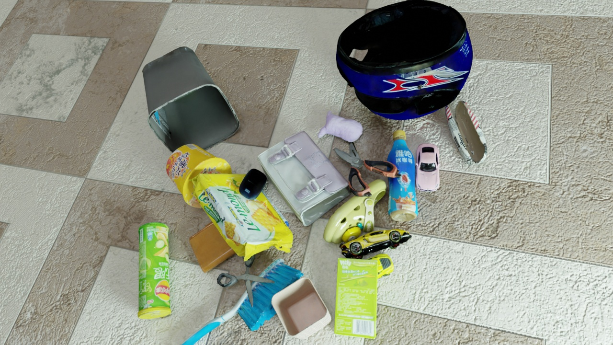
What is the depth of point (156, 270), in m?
0.988
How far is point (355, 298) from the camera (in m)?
0.899
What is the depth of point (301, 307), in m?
0.850
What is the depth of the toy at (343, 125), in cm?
111.3
